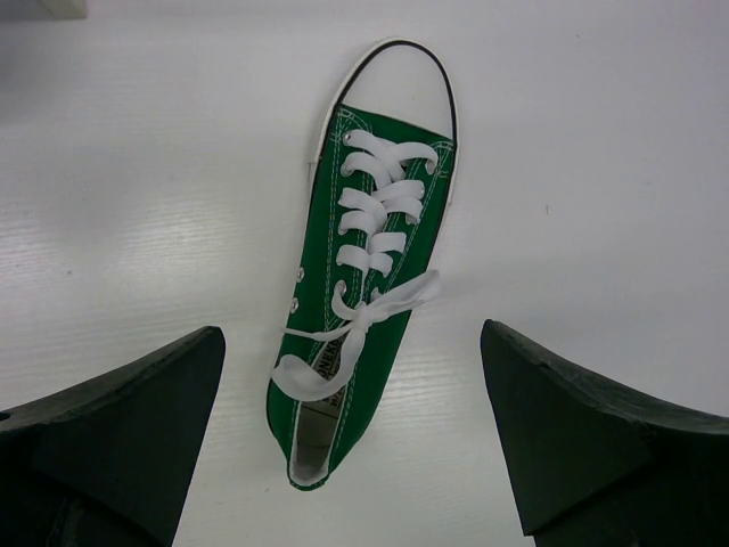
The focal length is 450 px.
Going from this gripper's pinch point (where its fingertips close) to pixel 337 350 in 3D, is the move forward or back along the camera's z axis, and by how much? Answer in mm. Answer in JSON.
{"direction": "forward", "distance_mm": 64}

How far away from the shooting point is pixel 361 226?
0.735 ft

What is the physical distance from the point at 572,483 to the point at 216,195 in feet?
0.840

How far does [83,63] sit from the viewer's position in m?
0.270

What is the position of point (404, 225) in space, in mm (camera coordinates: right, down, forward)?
(21, -29, 249)

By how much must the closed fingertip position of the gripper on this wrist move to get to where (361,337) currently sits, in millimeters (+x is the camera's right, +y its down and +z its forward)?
(3, 9, 59)

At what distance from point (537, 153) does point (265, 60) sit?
0.195 meters

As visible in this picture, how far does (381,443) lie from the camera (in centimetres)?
30.3

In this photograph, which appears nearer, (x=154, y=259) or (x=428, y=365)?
(x=154, y=259)

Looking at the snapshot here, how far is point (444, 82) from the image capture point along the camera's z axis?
306mm

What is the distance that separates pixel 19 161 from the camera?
265 mm

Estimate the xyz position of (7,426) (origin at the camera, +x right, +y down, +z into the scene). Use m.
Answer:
(-0.057, 0.024, 0.070)

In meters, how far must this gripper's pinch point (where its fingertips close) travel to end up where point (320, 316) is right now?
0.085

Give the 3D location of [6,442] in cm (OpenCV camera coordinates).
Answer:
(-4.9, 2.3, 6.1)

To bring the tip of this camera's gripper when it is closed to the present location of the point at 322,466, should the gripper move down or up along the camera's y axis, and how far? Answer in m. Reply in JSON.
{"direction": "down", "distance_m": 0.075}

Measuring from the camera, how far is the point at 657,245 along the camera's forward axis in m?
0.335

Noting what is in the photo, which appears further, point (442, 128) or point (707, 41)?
point (707, 41)

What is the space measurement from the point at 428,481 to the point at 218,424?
0.147 metres

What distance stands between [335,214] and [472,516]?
233 mm

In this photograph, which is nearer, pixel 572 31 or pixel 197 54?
pixel 197 54

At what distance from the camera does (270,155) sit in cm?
28.8

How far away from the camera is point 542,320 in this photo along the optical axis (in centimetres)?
32.1

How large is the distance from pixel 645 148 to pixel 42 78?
40.7 centimetres

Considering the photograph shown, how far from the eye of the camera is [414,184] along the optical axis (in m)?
0.248

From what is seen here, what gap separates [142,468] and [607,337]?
0.325 meters
